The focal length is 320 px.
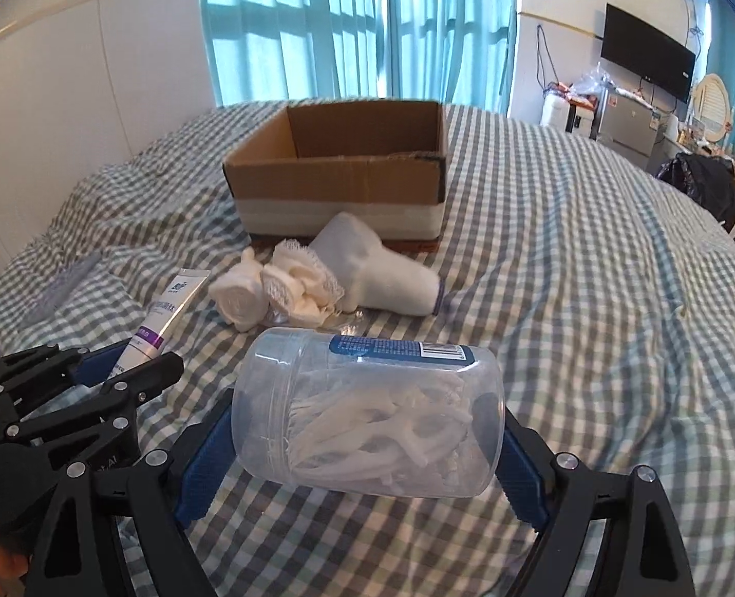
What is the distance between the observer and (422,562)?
0.13 metres

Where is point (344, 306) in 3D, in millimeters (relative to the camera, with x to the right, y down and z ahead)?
(-18, 7, 259)

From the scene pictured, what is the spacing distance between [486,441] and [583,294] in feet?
0.79

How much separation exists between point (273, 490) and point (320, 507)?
0.103 ft

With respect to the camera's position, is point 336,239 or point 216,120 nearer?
point 336,239

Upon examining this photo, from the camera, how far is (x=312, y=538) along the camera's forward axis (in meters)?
0.14

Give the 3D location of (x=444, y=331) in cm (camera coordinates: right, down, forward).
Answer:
(6.3, 2.7, 25.6)

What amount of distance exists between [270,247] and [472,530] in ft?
1.09

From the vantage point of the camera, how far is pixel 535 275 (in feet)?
0.92

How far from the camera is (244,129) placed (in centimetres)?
59.4

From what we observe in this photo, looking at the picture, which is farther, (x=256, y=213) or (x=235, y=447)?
(x=256, y=213)

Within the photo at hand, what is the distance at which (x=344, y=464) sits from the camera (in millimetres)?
88

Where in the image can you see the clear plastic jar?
(368, 417)

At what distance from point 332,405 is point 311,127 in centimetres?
42.4

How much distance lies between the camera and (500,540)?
0.13 meters

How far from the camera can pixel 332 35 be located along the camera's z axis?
3.776 ft

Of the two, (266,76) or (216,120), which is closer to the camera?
(216,120)

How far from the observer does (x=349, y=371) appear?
0.10 metres
